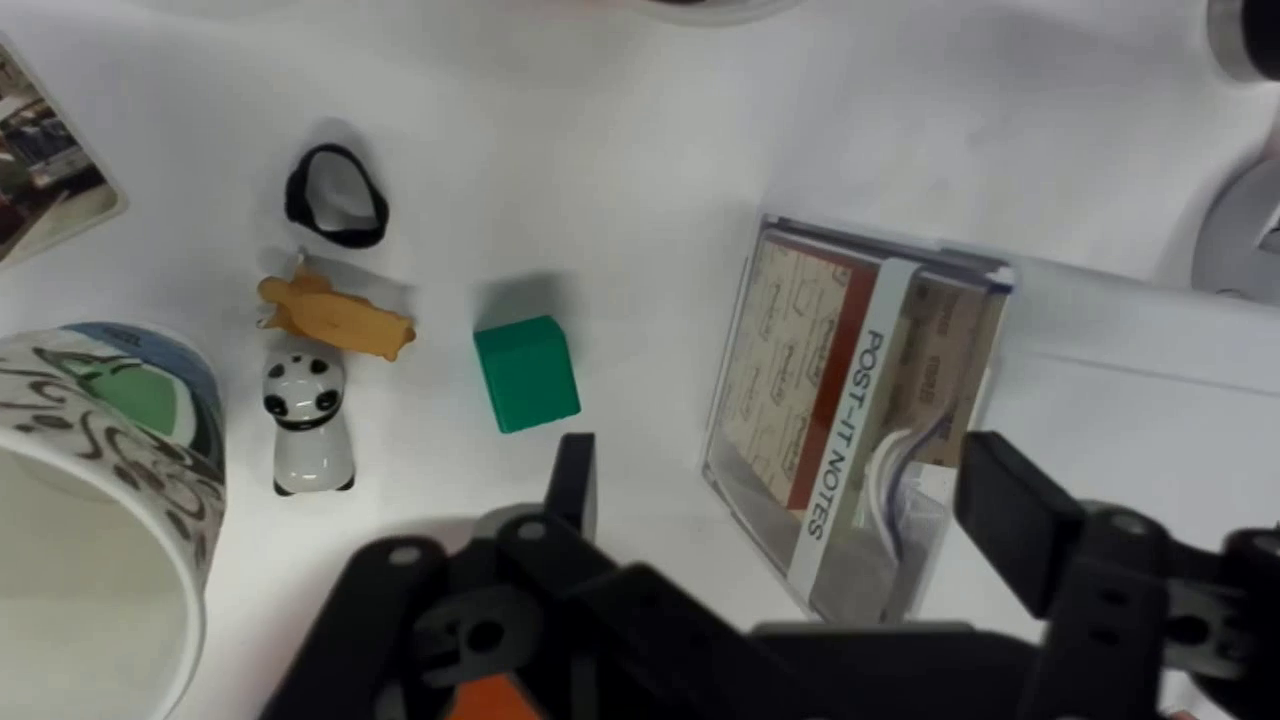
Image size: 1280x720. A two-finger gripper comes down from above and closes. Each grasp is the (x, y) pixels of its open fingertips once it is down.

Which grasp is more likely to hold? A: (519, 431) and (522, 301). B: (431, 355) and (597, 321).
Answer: B

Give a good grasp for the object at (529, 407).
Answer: [[455, 385], [590, 346]]

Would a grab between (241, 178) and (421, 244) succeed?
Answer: Yes

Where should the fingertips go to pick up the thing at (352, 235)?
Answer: [[262, 144], [418, 243]]

